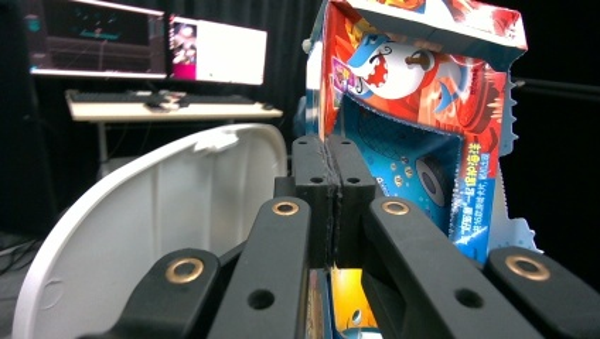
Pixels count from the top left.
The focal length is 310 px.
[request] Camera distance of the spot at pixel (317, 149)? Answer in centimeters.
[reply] about 10.9 cm
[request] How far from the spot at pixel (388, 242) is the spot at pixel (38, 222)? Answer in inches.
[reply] about 72.6 in
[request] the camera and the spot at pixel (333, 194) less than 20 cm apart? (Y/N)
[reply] Y
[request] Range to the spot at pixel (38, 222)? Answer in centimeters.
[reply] about 141.6 cm
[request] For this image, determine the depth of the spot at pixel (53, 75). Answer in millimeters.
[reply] about 1421 mm
